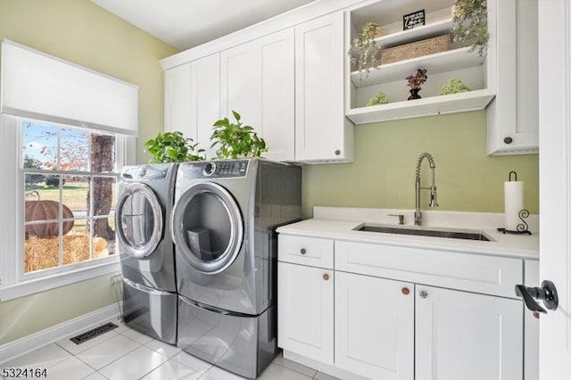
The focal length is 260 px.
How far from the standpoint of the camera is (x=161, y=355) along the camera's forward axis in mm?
1837

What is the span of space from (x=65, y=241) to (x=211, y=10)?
235cm

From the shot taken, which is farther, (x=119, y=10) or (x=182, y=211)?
(x=119, y=10)

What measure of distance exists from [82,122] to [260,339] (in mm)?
2215

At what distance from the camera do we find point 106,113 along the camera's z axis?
2.32 metres

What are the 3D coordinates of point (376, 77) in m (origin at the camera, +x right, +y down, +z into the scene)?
(0.68, -0.85, 1.93)

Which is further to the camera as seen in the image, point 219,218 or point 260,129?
point 260,129

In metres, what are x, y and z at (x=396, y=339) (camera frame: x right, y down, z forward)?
(0.60, 0.80, 1.38)

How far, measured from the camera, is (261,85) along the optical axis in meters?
2.19

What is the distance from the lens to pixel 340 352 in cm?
153

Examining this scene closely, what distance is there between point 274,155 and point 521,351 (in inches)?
71.3

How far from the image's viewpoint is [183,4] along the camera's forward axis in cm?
223

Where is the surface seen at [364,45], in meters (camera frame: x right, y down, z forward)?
(0.56, -1.02, 1.81)

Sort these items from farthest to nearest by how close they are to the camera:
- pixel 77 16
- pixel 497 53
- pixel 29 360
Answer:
1. pixel 77 16
2. pixel 29 360
3. pixel 497 53

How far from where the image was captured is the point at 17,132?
6.07ft

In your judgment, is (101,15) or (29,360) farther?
(101,15)

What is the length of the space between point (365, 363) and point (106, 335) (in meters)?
2.00

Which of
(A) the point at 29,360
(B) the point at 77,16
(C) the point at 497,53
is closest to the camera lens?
(C) the point at 497,53

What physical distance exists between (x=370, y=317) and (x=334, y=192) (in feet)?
3.47

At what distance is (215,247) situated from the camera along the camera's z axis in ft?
5.71

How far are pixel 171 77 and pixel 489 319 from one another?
10.7 feet

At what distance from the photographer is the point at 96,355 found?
1812 millimetres

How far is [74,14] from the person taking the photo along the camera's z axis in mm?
2137
